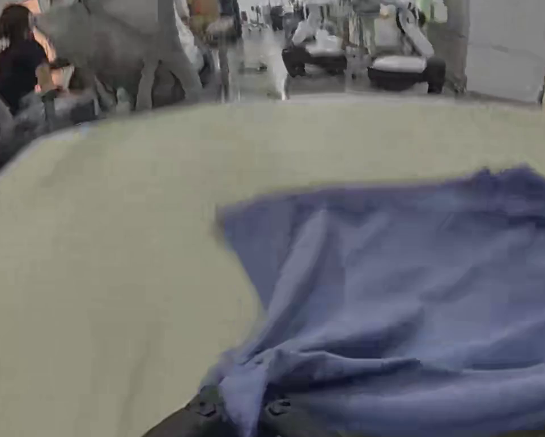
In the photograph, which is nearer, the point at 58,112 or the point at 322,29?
the point at 58,112

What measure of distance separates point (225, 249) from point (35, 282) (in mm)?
276

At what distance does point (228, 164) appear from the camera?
600mm

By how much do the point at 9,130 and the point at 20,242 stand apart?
1074mm

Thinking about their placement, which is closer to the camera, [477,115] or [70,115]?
[477,115]

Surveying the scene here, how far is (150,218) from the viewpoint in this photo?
1.537ft

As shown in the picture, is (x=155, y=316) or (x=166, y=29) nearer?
(x=155, y=316)

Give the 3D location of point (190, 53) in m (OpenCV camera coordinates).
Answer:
(-0.292, -0.628, 1.098)

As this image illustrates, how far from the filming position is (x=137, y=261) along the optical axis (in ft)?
1.27

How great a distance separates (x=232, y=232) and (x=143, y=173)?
296mm

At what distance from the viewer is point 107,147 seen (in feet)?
2.52

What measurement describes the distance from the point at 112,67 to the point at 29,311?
0.92 m

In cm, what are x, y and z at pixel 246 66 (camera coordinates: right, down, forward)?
(-30.7, -205.4, 407.3)

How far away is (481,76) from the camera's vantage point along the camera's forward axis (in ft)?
8.29

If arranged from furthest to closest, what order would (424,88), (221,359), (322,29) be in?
(322,29) > (424,88) > (221,359)

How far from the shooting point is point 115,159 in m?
0.69

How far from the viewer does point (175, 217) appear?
1.523 feet

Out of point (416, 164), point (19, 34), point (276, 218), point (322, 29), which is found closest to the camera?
point (276, 218)

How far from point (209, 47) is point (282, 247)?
113.6 cm

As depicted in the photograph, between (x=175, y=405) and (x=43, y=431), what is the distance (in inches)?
5.28

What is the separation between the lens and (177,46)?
94.1 cm

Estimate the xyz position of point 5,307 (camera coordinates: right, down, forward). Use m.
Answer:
(-0.357, 0.114, 0.322)

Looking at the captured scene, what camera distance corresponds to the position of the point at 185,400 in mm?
234
